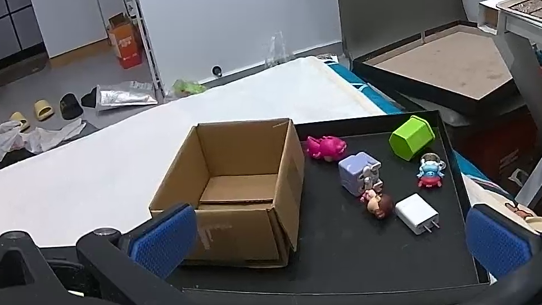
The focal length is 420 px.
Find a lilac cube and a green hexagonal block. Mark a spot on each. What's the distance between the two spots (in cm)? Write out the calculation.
Lilac cube: pixel (355, 171), depth ≈ 56.2 cm
Green hexagonal block: pixel (411, 135), depth ≈ 61.1 cm
Difference across the image ≈ 9.7 cm
Depth difference = 61.1 - 56.2 = 4.9 cm
Straight-line distance = √(difference across the image² + depth difference²) = √(9.7² + 4.9²) = 10.9 cm
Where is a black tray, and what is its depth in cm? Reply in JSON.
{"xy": [374, 257], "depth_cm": 48.1}
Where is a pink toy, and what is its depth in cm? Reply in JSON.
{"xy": [325, 147], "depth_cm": 63.7}
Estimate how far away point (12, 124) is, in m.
1.43
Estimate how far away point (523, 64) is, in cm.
60.9
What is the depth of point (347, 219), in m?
0.54
